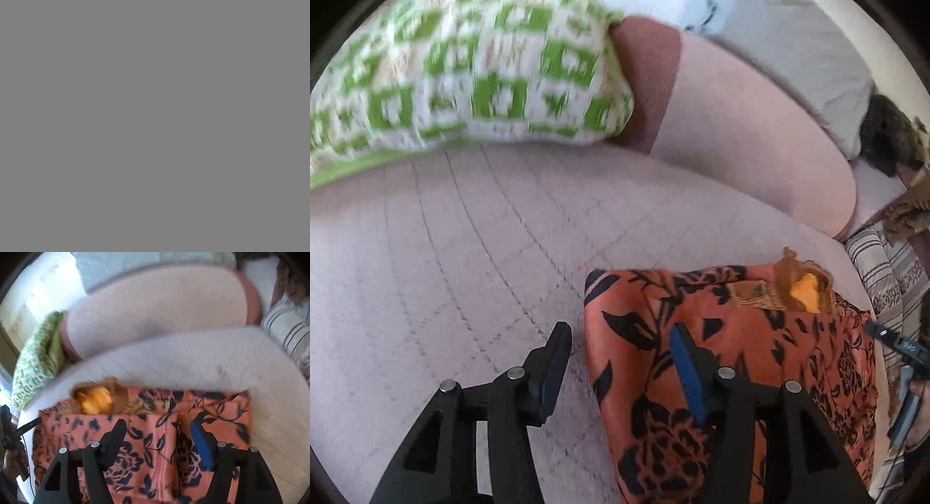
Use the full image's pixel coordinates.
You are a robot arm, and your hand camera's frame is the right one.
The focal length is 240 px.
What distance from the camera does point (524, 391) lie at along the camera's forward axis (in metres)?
0.07

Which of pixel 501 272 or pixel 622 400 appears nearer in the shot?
pixel 622 400

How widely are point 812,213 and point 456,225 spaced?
59.1 cm

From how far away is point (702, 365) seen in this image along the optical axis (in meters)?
0.08

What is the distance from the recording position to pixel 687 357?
3.56 inches

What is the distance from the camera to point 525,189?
0.623 ft

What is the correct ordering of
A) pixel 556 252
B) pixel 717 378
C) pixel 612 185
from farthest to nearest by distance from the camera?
1. pixel 612 185
2. pixel 556 252
3. pixel 717 378

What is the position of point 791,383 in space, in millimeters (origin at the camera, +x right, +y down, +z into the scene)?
(64, 44, 63)

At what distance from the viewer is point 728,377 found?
0.240 feet

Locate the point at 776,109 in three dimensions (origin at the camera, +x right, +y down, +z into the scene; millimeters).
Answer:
(265, -258, 270)

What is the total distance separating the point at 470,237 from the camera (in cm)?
14.7

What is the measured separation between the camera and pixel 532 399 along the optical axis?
0.07 meters

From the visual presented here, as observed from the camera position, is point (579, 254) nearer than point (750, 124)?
Yes

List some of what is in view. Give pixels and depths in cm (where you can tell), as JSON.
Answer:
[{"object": "pink backrest", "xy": [755, 155], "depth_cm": 30.3}, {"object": "grey cushion", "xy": [814, 66]}, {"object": "pale quilted couch seat", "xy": [465, 252], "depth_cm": 14.0}]

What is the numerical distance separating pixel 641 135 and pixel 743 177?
177 millimetres

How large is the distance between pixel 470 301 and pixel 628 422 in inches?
4.38

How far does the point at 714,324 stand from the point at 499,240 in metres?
0.16

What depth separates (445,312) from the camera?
114 mm
